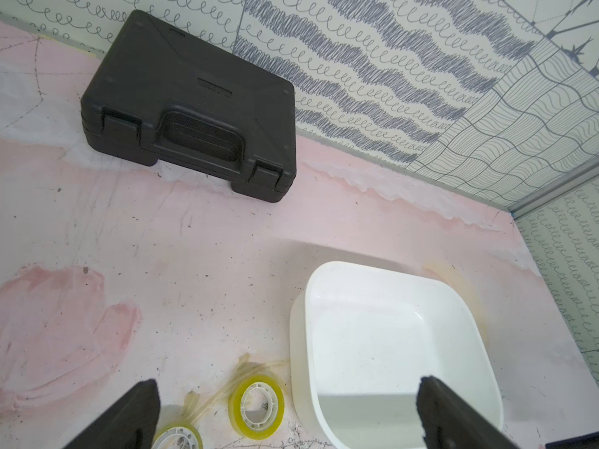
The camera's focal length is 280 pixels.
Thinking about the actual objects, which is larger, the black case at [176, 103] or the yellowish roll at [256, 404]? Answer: The black case
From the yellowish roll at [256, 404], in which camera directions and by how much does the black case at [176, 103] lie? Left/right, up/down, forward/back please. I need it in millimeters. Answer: Left: 93 millimetres, up: 288 millimetres, forward: 44 millimetres
